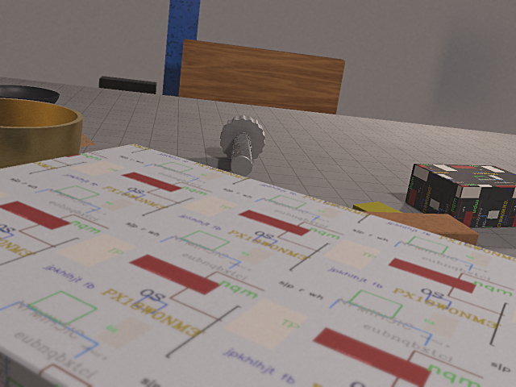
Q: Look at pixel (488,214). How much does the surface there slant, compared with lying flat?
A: approximately 90 degrees
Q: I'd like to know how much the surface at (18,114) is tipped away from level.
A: approximately 87 degrees
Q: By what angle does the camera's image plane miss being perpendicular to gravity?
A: approximately 72 degrees
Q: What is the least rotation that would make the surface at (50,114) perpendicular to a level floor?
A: approximately 2 degrees
